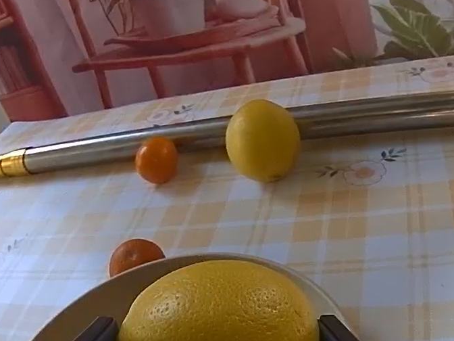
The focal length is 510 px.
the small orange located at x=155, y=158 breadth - 0.036 meters.
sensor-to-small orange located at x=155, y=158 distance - 0.414 meters.
